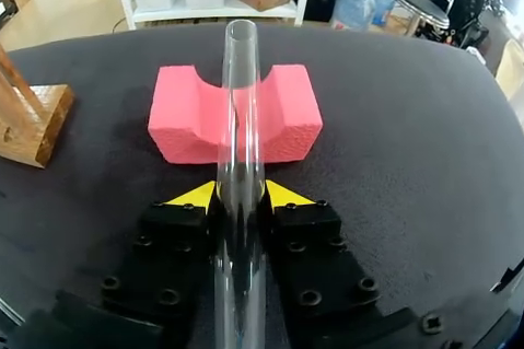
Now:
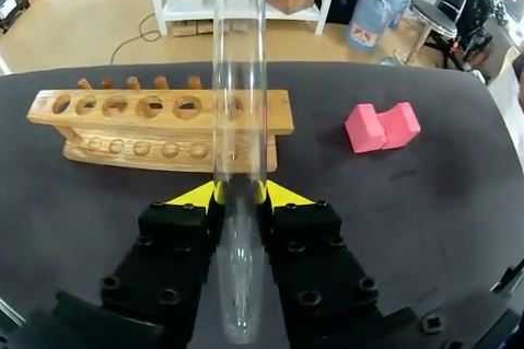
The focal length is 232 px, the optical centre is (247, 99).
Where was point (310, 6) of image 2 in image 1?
[286, 2]
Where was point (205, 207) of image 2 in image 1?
on the gripper
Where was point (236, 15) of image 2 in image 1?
moved
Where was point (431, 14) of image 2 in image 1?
[419, 4]
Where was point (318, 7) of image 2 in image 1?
[295, 2]
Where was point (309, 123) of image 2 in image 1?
[113, 104]
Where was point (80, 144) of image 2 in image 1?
out of view
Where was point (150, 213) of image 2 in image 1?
on the gripper
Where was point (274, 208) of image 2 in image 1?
on the gripper
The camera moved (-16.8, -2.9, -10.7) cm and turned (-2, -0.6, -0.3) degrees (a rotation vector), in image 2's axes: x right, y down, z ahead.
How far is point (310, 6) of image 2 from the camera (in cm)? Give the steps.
Match in image 1: (286, 2)
Lens distortion: too large to triangulate
Estimated depth ≈ 154.8 cm
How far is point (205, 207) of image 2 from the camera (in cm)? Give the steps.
Match in image 1: it moves with the camera, so can't triangulate
Estimated depth ≈ 8.1 cm
